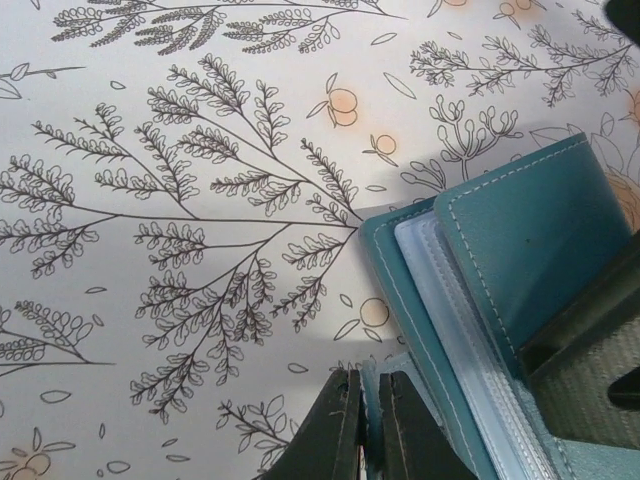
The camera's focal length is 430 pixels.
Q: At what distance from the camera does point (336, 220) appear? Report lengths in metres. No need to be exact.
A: 0.13
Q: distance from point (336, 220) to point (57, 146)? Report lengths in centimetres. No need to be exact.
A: 8
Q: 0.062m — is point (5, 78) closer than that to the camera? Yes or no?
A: No
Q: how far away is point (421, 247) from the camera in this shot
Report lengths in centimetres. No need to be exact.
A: 12
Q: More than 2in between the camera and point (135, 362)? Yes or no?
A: Yes
